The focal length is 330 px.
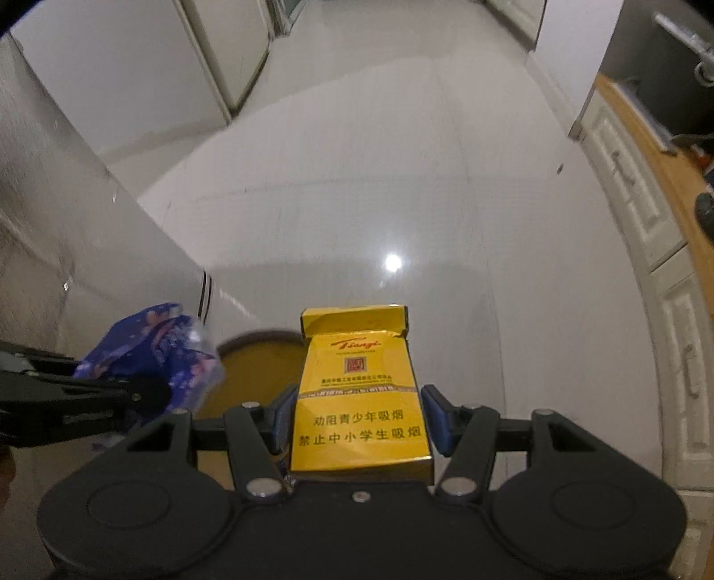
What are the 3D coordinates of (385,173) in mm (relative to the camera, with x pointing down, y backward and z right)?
(-333, -762, 50)

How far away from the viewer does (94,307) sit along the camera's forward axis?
0.334m

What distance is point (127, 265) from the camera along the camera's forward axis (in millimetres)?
407

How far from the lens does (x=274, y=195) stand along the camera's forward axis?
2.513 ft

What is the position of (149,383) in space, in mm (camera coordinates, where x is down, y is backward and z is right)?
(46, -175, -136)

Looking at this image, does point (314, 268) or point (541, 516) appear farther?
point (314, 268)

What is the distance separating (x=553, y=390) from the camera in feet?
1.847

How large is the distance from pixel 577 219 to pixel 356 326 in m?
0.783

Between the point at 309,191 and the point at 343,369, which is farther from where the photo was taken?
the point at 309,191

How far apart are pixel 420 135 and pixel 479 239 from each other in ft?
1.164

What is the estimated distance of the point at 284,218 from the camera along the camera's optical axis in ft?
2.417

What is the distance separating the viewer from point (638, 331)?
0.579 metres

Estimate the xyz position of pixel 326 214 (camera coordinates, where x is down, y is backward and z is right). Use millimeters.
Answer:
(-217, -731, -88)

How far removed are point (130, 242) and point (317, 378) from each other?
1.516 feet

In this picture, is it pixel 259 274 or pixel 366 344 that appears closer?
pixel 366 344

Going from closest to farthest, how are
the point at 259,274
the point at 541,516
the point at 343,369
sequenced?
the point at 541,516 < the point at 343,369 < the point at 259,274

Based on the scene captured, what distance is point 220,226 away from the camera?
2.451 ft

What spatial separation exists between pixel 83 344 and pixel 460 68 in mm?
1318

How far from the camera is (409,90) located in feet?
2.909

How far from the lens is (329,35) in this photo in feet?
3.600

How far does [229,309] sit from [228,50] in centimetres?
83.8

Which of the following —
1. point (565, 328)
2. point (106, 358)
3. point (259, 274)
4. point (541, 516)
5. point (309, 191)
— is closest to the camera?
point (541, 516)

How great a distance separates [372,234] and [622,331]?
612 millimetres
